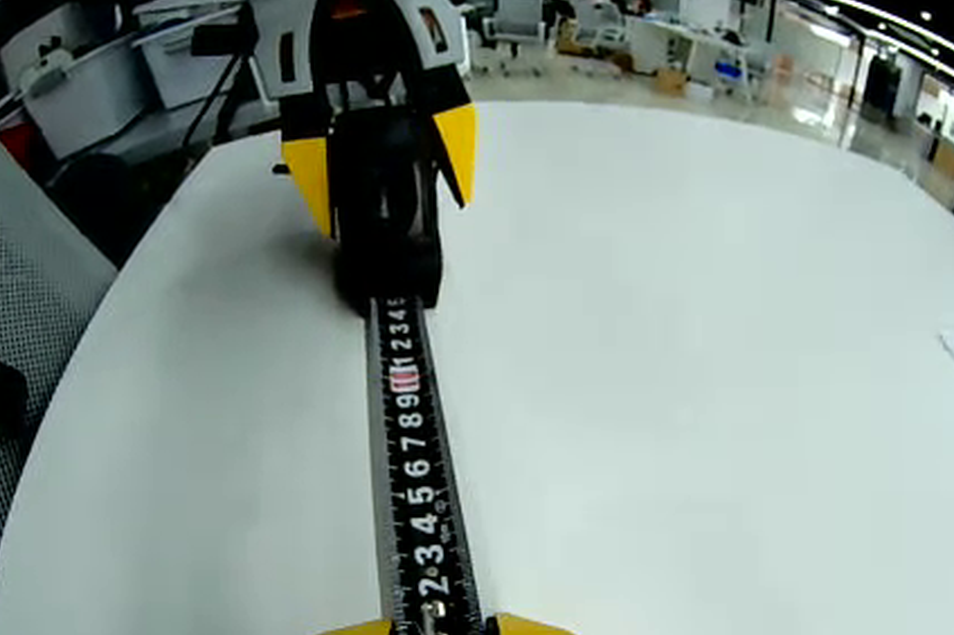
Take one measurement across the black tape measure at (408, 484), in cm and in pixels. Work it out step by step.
Real size ~ 2.5 cm
Edge pixels: (376, 491), (453, 476)
Apparent size = sqrt((453 - 376)**2 + (491 - 476)**2) = 78 px
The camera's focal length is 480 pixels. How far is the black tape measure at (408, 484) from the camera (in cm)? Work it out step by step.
Distance = focal length * real size / apparent size = 480 * 2.5 / 78 = 15.4 cm
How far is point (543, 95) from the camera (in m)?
2.743
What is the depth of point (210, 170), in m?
0.400
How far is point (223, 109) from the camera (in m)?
0.818
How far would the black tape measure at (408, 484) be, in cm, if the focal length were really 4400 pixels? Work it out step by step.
Distance = focal length * real size / apparent size = 4400 * 2.5 / 78 = 141.0 cm
